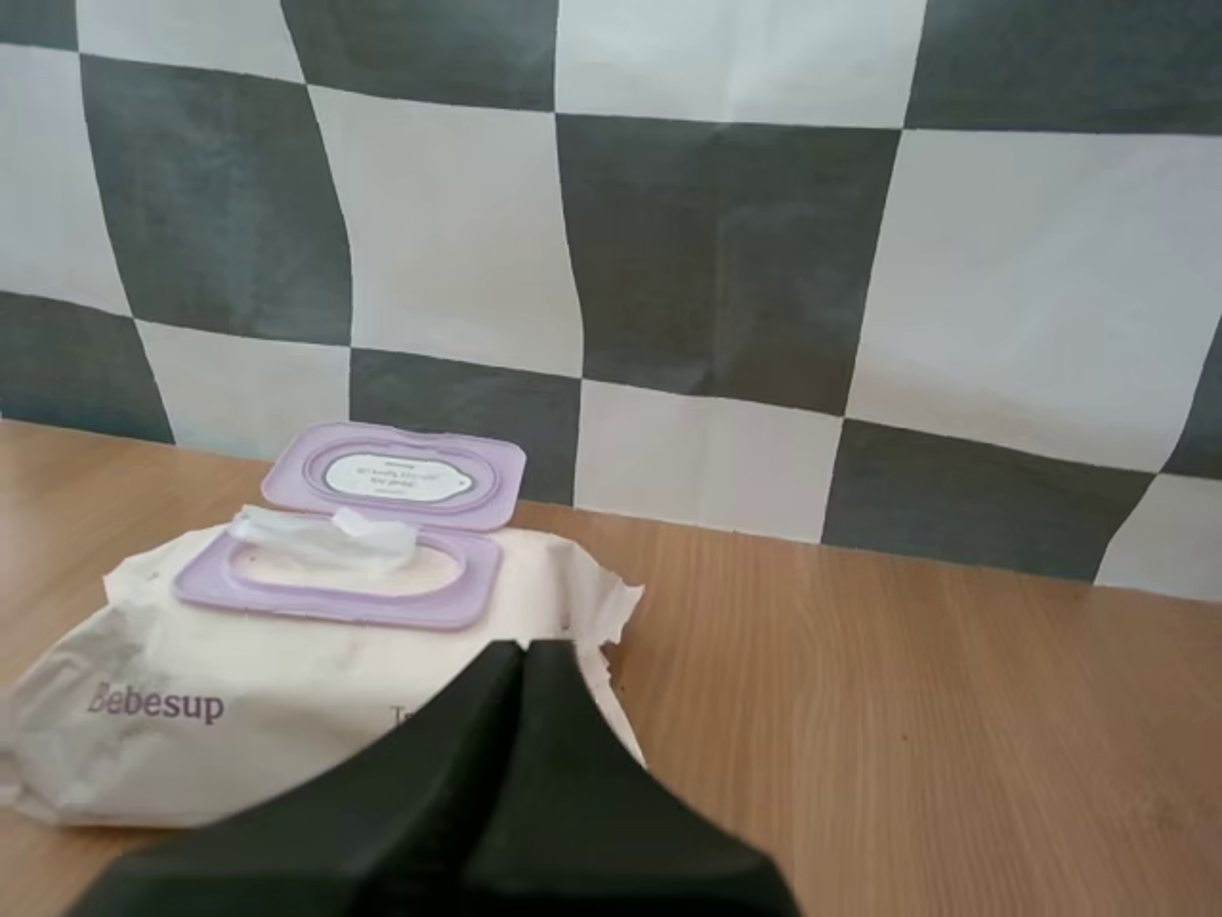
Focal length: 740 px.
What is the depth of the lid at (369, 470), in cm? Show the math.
True span ≈ 11.0 cm
Edge pixels: (279, 458), (518, 490)
Span in pixels = √((518 - 279)² + (490 - 458)²) = 241 px
Distance = focal length · true span / span in pixels = 740 · 11.0 / 241 = 33.8 cm
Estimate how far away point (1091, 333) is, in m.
0.361
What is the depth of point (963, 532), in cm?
43.9
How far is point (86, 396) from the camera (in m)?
0.544
